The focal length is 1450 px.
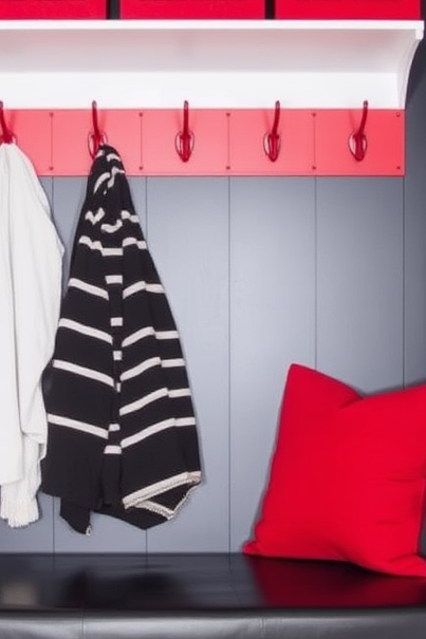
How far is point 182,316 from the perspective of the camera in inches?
145

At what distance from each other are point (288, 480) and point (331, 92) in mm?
988

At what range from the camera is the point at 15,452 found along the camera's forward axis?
348 centimetres

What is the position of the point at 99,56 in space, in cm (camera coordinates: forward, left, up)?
(356, 27, 63)

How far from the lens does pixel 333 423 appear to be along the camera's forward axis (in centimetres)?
339

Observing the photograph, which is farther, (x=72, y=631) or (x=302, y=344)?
(x=302, y=344)

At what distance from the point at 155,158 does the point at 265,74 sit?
345mm

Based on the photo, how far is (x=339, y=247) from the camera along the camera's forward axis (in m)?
3.71

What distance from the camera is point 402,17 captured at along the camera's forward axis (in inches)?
136

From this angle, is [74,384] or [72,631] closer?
[72,631]

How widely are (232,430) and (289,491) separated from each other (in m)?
0.29

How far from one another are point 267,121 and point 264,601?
1269 mm

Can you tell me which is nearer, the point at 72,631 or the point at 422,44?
the point at 72,631

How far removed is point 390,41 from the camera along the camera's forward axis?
139 inches

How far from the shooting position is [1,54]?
3553 millimetres

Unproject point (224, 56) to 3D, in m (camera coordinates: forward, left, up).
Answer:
(3.56, -0.03, 0.63)

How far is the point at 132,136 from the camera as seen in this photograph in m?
3.66

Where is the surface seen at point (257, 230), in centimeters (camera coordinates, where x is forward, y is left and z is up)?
(370, -11, 22)

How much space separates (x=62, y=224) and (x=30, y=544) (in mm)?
814

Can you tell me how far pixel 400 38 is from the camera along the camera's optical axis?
3.50m

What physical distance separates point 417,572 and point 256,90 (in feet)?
4.16
